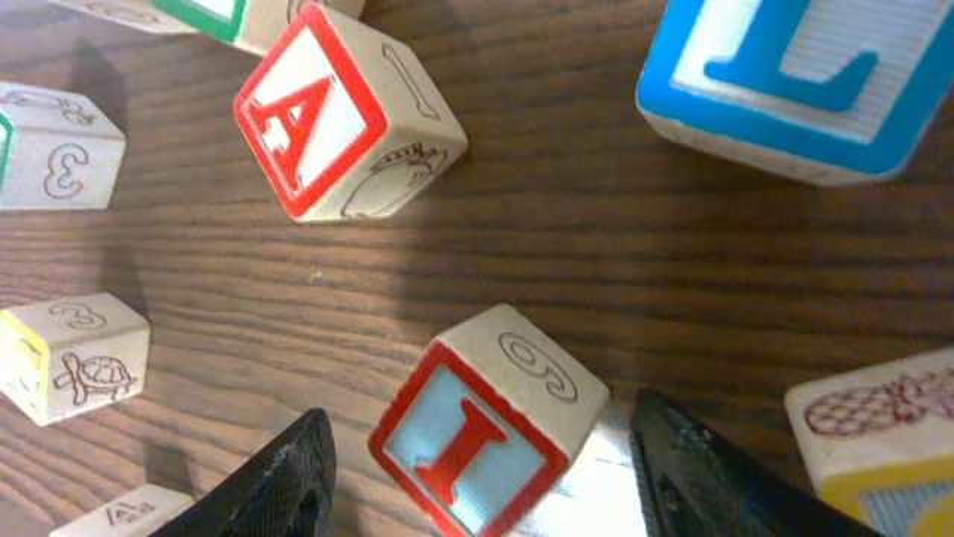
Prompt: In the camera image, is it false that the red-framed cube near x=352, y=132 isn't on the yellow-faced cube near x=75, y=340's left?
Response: no

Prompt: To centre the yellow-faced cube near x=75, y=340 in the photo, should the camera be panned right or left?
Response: left

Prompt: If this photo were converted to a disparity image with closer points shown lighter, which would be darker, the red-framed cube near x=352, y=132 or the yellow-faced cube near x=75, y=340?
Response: the yellow-faced cube

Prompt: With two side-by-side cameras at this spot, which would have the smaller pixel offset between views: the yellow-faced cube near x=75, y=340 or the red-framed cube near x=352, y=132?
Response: the yellow-faced cube

